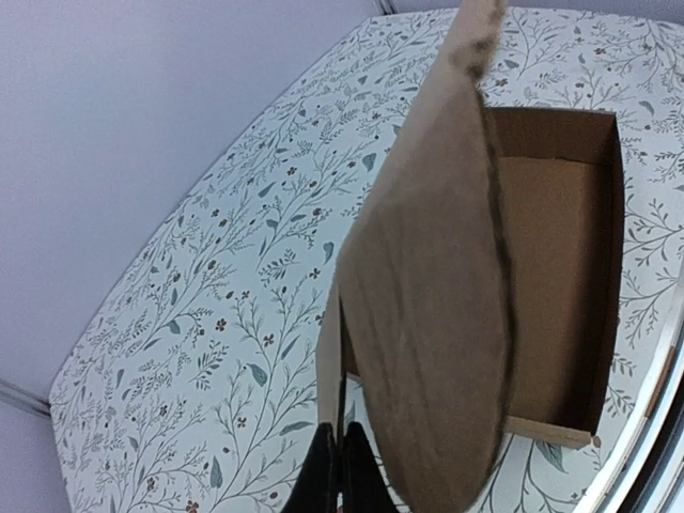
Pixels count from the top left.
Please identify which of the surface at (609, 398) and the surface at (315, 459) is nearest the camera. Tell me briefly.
Looks like the surface at (315, 459).
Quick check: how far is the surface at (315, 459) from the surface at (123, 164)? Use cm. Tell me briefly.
62.9 cm or so.
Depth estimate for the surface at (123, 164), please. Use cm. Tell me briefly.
Depth: 54.5 cm.
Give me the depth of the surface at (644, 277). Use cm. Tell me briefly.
I'd estimate 21.2 cm.
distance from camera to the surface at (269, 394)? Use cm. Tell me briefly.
It's roughly 31.8 cm from the lens.
